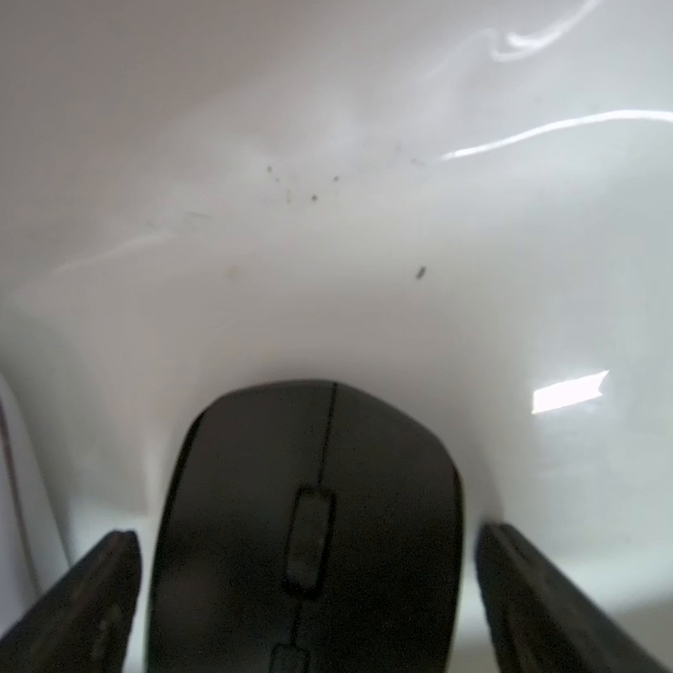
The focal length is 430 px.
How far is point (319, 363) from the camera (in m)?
0.09
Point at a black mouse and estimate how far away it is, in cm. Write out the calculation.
Location: (305, 575)
Edge pixels: (160, 527), (462, 527)
Size in pixels = 462 − 160 = 302 px
Physical size ≈ 5.7 cm
Depth = focal length × physical size / size in pixels = 430 × 5.7 / 302 = 8.1 cm
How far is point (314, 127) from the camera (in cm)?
7.5
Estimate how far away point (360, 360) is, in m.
0.09
